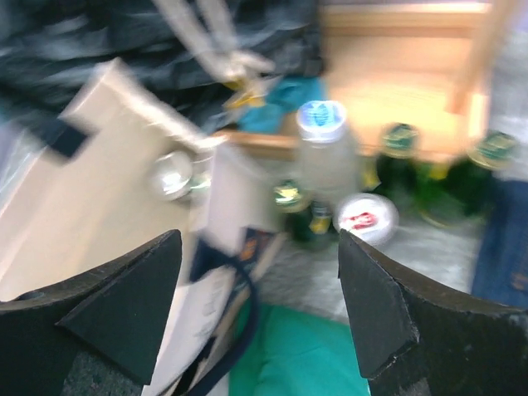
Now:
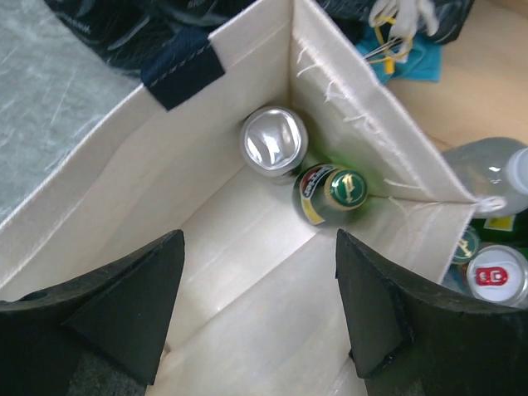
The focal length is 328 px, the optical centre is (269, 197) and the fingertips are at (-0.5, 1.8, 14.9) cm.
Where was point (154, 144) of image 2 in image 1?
[73, 193]
